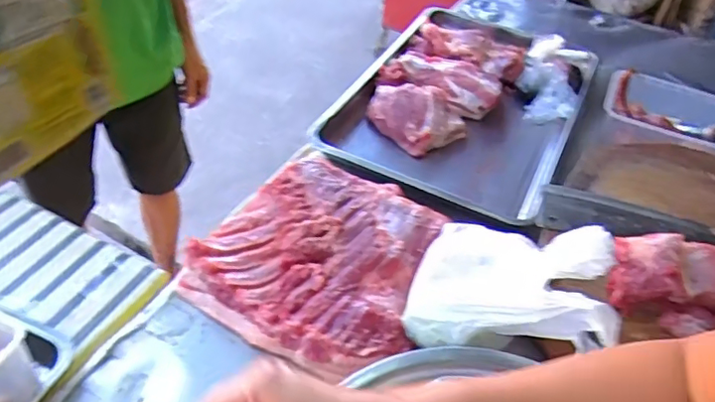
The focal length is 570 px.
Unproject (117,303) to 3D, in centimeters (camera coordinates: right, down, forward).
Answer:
(-31.3, 13.4, 74.4)

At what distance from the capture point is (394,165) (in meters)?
0.91

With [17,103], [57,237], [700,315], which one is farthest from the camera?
[57,237]

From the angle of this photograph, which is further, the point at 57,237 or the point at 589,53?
the point at 589,53

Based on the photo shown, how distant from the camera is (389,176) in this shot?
87.7 cm

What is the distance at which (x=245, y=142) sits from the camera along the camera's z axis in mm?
2042

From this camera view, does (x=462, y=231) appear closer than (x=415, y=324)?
No

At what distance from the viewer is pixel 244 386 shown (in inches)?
14.28

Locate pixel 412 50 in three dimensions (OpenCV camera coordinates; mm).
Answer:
(111, -305, 1154)

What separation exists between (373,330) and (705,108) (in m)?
0.78

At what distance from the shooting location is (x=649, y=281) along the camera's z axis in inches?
25.56

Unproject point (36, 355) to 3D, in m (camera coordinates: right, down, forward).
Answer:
(-0.368, 0.178, 0.653)

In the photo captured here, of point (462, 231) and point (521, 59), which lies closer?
point (462, 231)

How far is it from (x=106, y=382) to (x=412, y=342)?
0.35m

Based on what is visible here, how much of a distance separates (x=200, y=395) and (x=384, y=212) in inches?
13.43

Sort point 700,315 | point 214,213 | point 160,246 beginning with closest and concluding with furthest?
point 700,315, point 160,246, point 214,213

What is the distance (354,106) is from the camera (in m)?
1.00

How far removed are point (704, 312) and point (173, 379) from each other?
601 millimetres

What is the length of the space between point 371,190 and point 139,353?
38.2 centimetres

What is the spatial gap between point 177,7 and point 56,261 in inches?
21.36

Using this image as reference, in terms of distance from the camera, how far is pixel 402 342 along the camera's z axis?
2.190 ft

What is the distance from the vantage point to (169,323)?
712mm

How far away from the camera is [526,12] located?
4.516 ft
